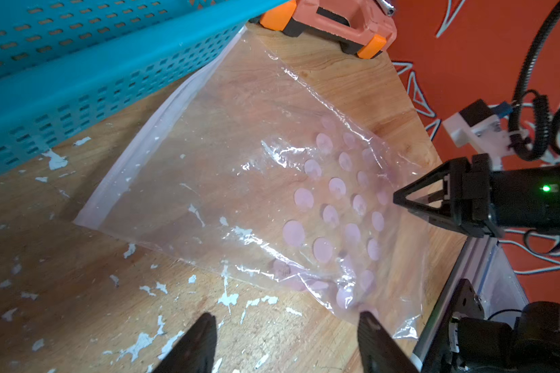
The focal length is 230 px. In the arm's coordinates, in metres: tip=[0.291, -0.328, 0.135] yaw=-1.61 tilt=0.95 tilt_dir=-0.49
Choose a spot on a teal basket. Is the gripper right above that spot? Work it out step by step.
Teal basket: pixel (38, 88)
Where the gripper would land: (213, 303)
Error right in the image ≈ -0.098 m
Error up in the image ≈ 0.075 m
Image right, in the arm's axes = (cos(yaw), sin(yaw)) = (cos(-1.61), sin(-1.61)) = (-0.039, -0.999)
Image up, in the arm's axes = (-sin(yaw), cos(yaw)) = (0.999, -0.039)
Move = error right * image right + error up * image up = -0.098 * (-0.039, -0.999) + 0.075 * (0.999, -0.039) = (0.079, 0.095) m
New position = tip + move = (0.291, -0.328) + (0.079, 0.095) = (0.370, -0.233) m
Length of the move = sqrt(0.079^2 + 0.095^2) = 0.124 m
Lined up (within 0.02 m)? 0.124 >= 0.02, so no
